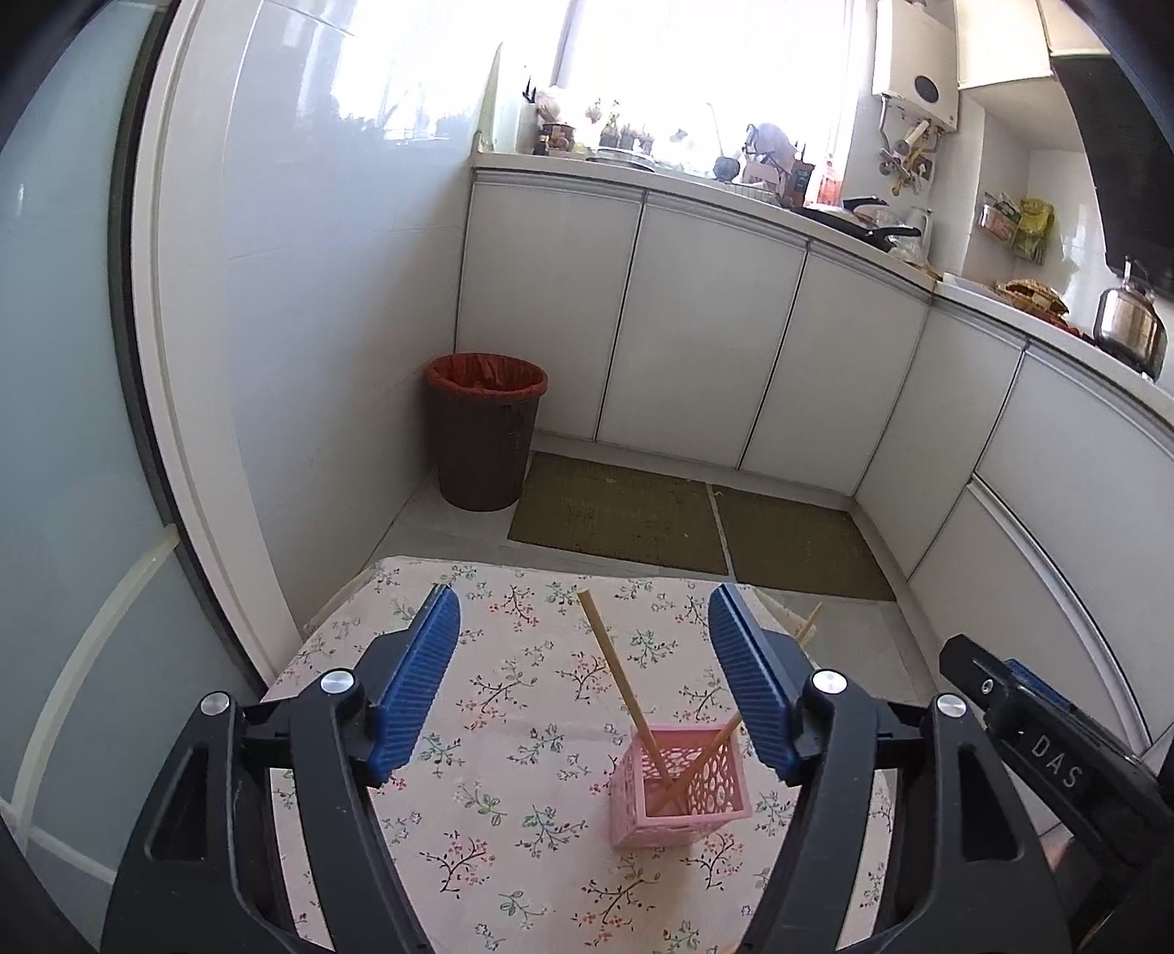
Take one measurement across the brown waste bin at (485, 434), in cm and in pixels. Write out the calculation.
Actual span ≈ 37.2 cm
Edges: (455, 506), (491, 353)
Span in pixels = √((491 − 455)² + (506 − 353)²) = 157 px
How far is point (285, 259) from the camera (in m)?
0.399
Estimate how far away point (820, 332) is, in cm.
98.1
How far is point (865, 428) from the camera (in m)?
1.103
